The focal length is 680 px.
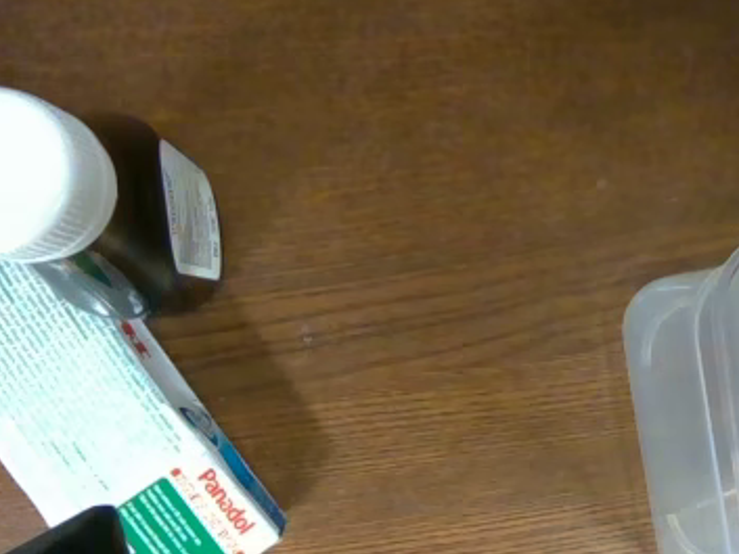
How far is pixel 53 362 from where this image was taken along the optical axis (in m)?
0.20

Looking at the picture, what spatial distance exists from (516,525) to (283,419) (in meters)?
0.09

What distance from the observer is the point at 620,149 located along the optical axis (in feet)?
0.78

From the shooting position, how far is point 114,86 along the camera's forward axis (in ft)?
0.80

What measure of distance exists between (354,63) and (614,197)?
0.340 feet

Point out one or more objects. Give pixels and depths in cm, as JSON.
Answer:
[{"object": "white cap", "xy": [9, 172], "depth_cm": 12.9}, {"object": "green-and-white cardboard medicine box", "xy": [86, 435], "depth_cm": 20.4}]

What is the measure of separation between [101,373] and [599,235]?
0.17 m

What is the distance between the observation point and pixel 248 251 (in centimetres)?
23.9

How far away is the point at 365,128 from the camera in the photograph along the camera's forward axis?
0.791 ft

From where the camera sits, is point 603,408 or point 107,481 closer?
point 107,481

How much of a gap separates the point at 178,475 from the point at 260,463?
0.04 meters

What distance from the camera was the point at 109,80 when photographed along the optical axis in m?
0.24

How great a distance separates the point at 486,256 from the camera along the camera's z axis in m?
0.24

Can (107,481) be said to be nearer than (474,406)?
Yes

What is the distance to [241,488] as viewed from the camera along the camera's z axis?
0.684 feet

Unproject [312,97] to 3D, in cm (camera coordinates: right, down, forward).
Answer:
(-1.8, -6.2, 24.2)

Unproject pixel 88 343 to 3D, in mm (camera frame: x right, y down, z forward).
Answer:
(-79, 19, 206)
